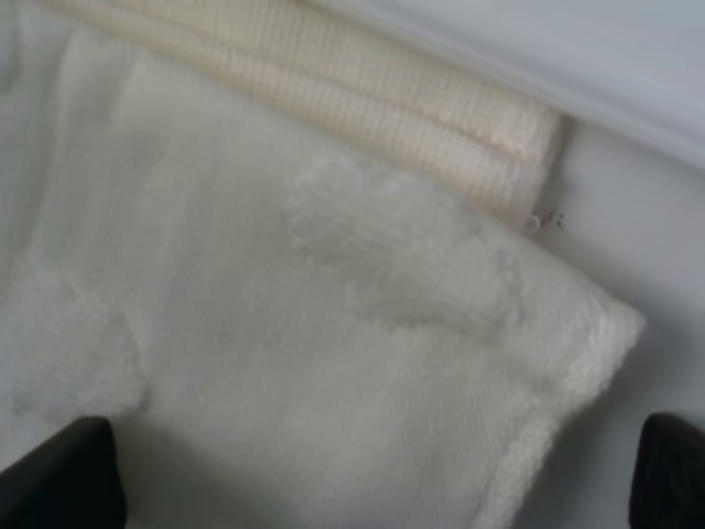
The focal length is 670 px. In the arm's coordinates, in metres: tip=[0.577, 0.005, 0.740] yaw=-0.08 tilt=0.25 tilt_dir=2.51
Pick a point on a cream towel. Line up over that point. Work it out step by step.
Cream towel: pixel (310, 364)
Going straight down, the gripper lands at: (369, 433)
Offset right in the picture ≈ -0.010 m
Offset up in the picture ≈ 0.013 m
Picture right, in the arm's axes = (cos(yaw), sin(yaw)) = (cos(-0.08), sin(-0.08)) = (0.997, -0.080)
Picture up, in the arm's axes = (-sin(yaw), cos(yaw)) = (0.080, 0.997)
Move = offset right × picture right + offset up × picture up = -0.010 × (0.997, -0.080) + 0.013 × (0.080, 0.997) = (-0.009, 0.014) m
New position = tip + move = (0.577, 0.005) + (-0.009, 0.014) = (0.568, 0.019) m
Length of the move = √((-0.009)² + 0.014²) = 0.017 m
Already lined up (within 0.02 m)? 0.017 < 0.02, so yes
